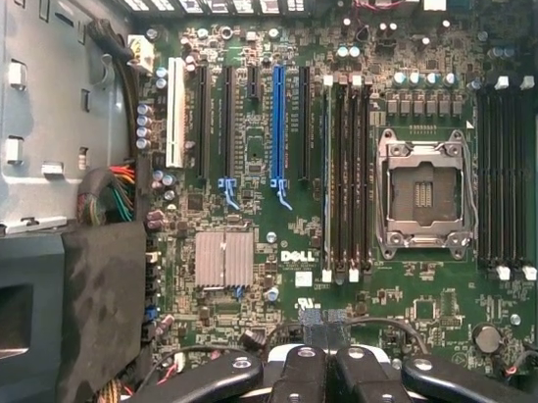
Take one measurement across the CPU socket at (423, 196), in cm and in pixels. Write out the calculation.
Physical size: about 8.4 cm
Endpoints: (423, 141), (423, 247)
Size in pixels = 247 - 141 = 106 px
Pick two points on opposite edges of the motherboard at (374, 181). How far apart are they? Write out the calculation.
Physical size: about 30.4 cm
Endpoints: (152, 185), (533, 179)
Size in pixels = sqrt((533 - 152)^2 + (185 - 179)^2) = 381 px
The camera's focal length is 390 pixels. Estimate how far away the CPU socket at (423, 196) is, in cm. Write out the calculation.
Distance = focal length * physical size / size in pixels = 390 * 8.4 / 106 = 30.9 cm
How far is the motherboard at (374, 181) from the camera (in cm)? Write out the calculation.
Distance = focal length * physical size / size in pixels = 390 * 30.4 / 381 = 31.1 cm
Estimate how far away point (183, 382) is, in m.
0.078
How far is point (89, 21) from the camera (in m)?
0.258
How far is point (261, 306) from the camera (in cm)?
30.7
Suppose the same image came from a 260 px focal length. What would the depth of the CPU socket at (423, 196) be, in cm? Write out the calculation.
Distance = focal length * physical size / size in pixels = 260 * 8.4 / 106 = 20.6 cm
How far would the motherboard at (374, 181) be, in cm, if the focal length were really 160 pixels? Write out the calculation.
Distance = focal length * physical size / size in pixels = 160 * 30.4 / 381 = 12.8 cm
